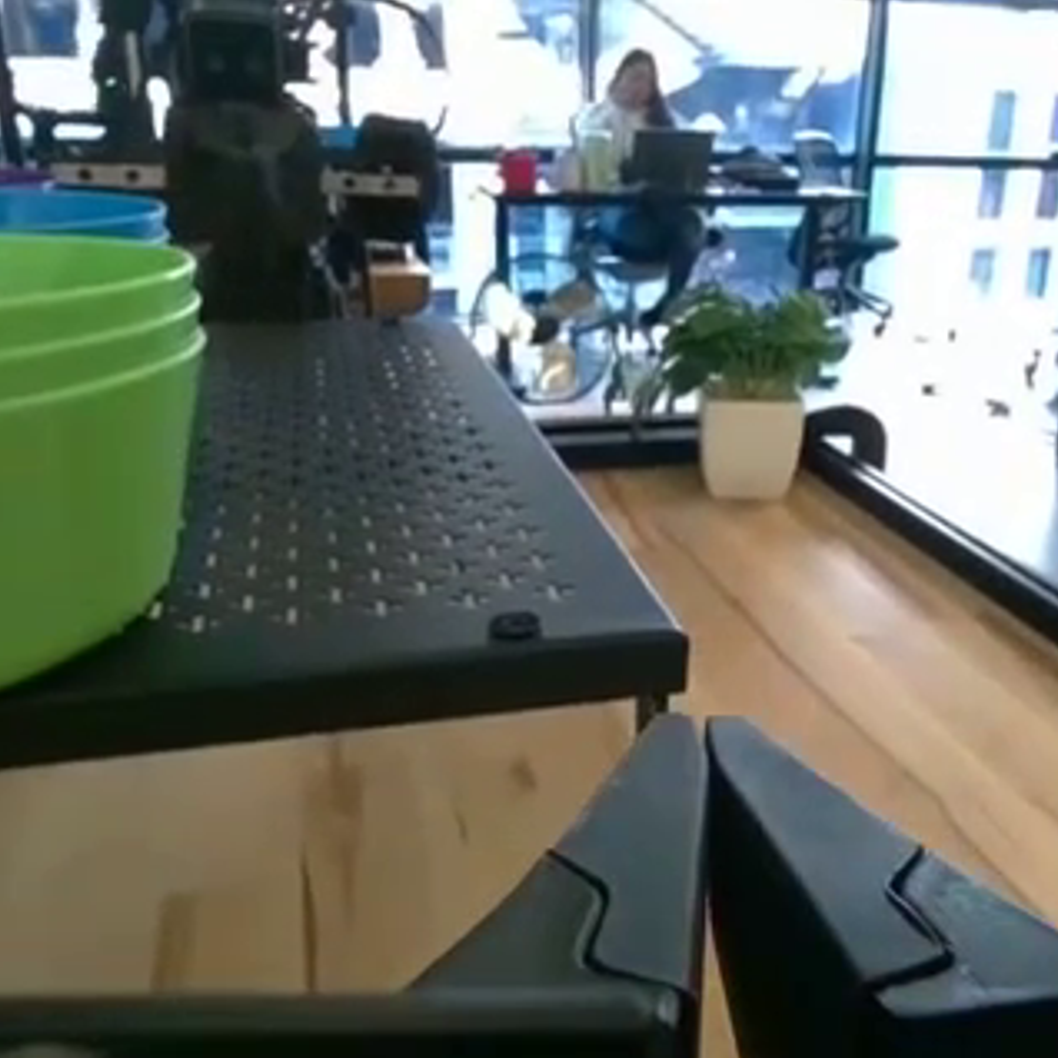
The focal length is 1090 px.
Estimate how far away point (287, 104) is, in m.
0.508
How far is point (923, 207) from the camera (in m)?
4.734
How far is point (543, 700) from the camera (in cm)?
18.3
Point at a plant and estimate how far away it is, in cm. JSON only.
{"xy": [750, 347], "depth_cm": 66.7}
